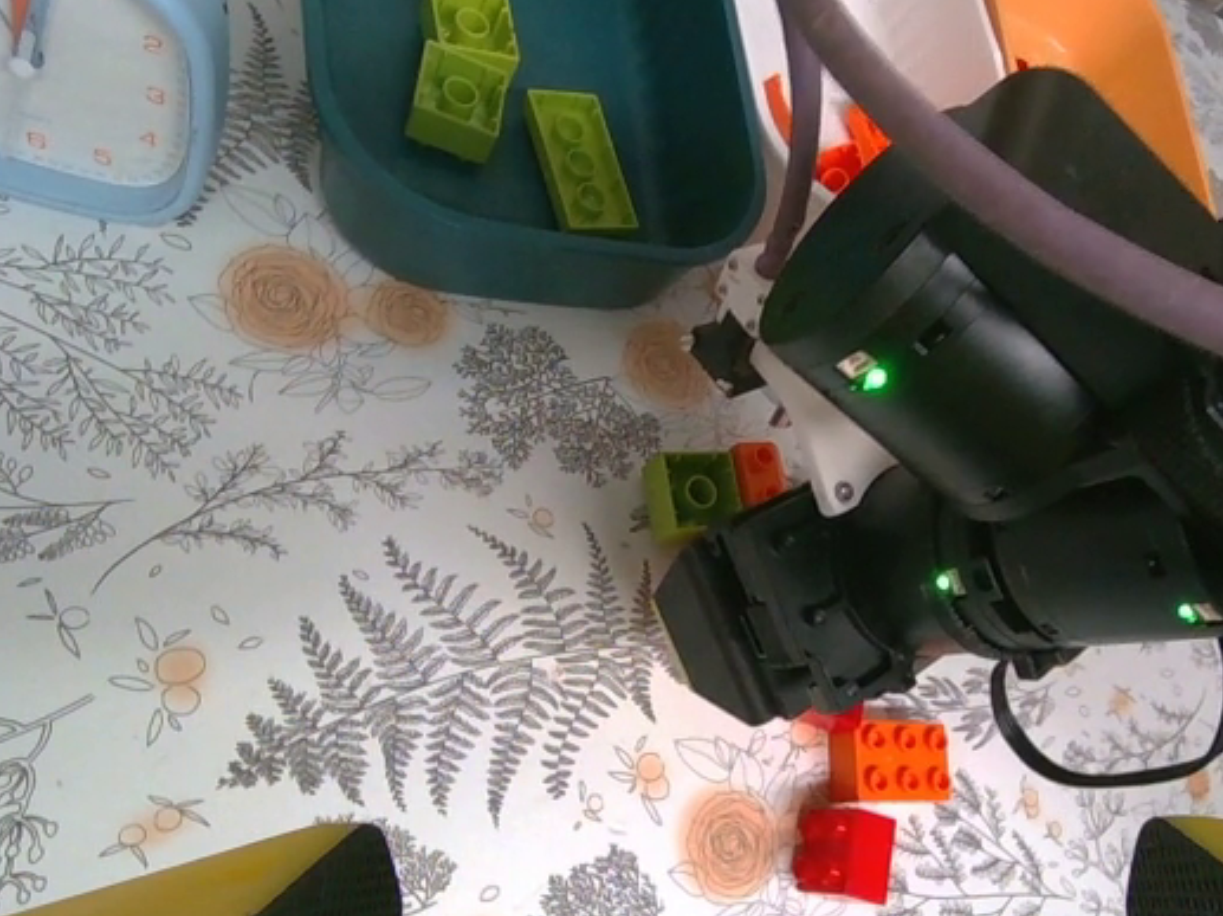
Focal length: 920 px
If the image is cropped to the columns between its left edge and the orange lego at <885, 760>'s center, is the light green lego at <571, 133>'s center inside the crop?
Yes

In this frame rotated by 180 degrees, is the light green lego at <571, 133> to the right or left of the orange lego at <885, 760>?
Right

